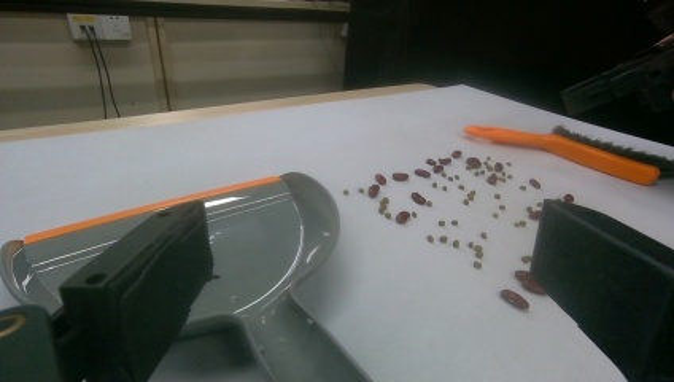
Prompt: How far is the spot at pixel [441, 193] from me, looking through this camera? In millimeters, please. Roughly is fine.
Response: 315

Prompt: Where along the depth axis is the spot at pixel [201, 16], counting from the camera? In millimeters, please. Roughly is fine.
Response: 1005

Prompt: What is the depth value of the spot at pixel [639, 85]? In millimeters, please. Roughly is fine.
Response: 338

Prompt: Tell me the distance from the viewpoint to the spot at pixel [544, 161]. In millimeters, please. Roughly is fine.
Response: 400

Prompt: I need to know: is the spot at pixel [552, 347] over 140mm from the camera? Reply YES or NO.
Response: YES

Prompt: From the camera's point of view, which is nearer: the spot at pixel [134, 210] or the spot at pixel [639, 193]?
Response: spot at pixel [134, 210]

